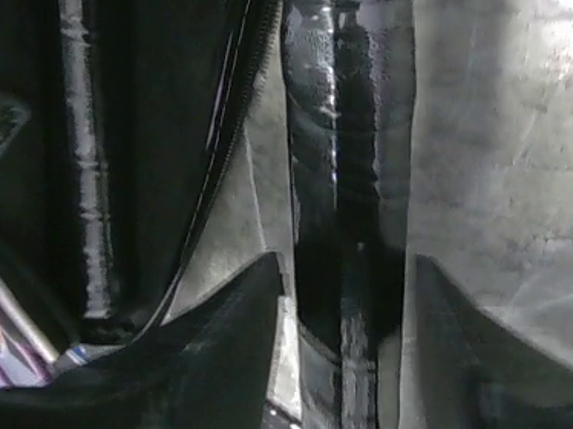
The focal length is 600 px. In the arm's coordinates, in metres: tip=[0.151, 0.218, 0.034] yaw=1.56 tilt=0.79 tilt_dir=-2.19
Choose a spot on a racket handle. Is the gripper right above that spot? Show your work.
Racket handle: pixel (347, 210)
Where the gripper would land: (401, 232)
Error right in the image ≈ 0.014 m, after correcting for the viewing angle (in raw pixels, the point is left of the landing spot)
Error up in the image ≈ 0.026 m
Image right, in the arm's axes = (cos(yaw), sin(yaw)) = (cos(1.56), sin(1.56)) = (0.011, 1.000)
Image up, in the arm's axes = (-sin(yaw), cos(yaw)) = (-1.000, 0.011)
Move = error right · image right + error up · image up = 0.014 · (0.011, 1.000) + 0.026 · (-1.000, 0.011) = (-0.026, 0.014) m
Goal = tip + move = (0.151, 0.218) + (-0.026, 0.014) = (0.125, 0.232) m
Length of the move = √((-0.026)² + 0.014²) = 0.030 m
Lined up (within 0.02 m)? 0.030 ≥ 0.02, so no
